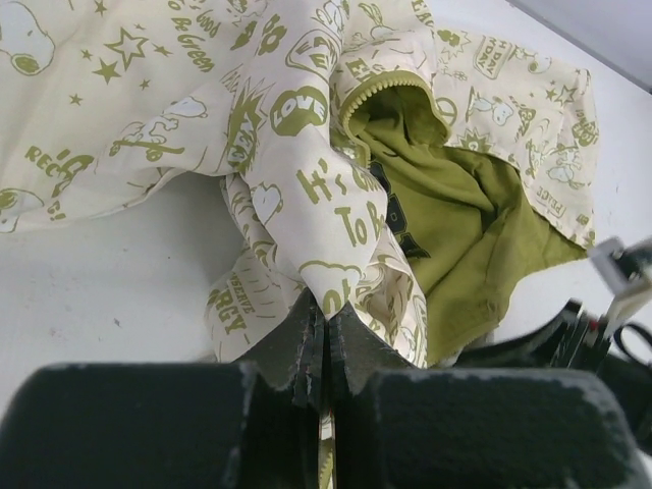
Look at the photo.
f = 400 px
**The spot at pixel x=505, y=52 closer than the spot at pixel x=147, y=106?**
No.

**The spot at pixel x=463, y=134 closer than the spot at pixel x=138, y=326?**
No.

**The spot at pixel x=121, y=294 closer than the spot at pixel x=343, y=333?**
No.

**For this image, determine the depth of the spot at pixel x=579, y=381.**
Approx. 3.3 centimeters.

